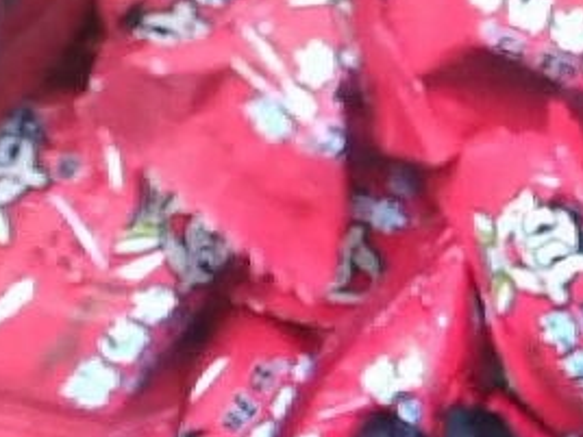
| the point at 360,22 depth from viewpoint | 10.7 centimeters. |
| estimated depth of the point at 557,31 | 10.0 centimeters. |
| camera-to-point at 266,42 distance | 10.4 centimeters. |
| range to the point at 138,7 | 11.5 centimeters. |
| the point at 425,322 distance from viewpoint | 11.6 centimeters. |
